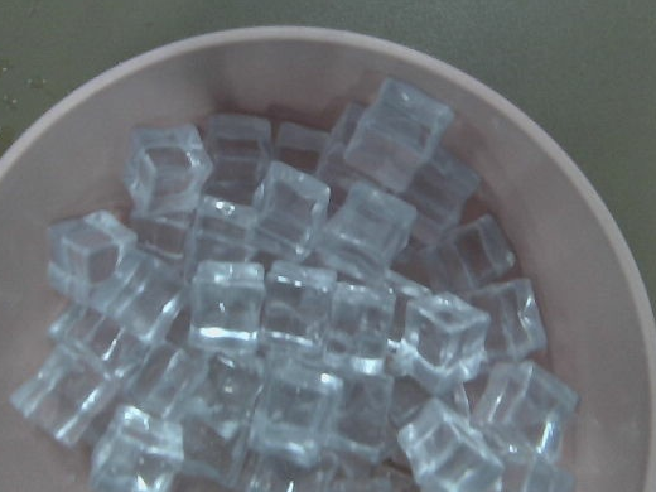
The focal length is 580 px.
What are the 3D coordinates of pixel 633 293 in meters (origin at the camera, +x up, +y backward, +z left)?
(-0.012, -0.147, -0.077)

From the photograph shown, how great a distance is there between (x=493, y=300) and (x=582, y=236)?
41 mm

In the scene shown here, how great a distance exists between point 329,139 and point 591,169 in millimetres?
121

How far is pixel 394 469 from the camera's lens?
0.192 m

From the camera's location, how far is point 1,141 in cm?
25.9

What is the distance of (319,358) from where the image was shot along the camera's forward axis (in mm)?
188

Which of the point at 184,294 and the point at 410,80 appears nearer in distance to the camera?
the point at 410,80

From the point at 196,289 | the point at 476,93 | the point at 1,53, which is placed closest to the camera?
the point at 476,93

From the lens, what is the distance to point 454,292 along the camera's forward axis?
0.195 m

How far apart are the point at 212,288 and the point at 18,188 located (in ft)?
0.211

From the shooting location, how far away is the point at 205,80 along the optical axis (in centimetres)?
17.0

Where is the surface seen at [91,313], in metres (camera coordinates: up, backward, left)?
(-0.023, -0.195, 0.079)

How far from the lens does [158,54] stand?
0.505 ft

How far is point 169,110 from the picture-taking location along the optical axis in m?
0.182

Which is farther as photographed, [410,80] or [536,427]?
[536,427]

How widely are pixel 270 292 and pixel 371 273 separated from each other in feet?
0.110

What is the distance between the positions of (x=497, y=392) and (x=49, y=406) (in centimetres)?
14.5

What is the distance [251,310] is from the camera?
19.0cm

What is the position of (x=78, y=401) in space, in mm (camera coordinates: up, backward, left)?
(-52, -194, 83)

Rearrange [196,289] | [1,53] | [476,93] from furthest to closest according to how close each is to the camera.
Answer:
[1,53], [196,289], [476,93]

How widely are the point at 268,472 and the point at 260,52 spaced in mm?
130

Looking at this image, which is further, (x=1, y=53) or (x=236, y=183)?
(x=1, y=53)

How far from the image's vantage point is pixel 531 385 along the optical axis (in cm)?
18.2
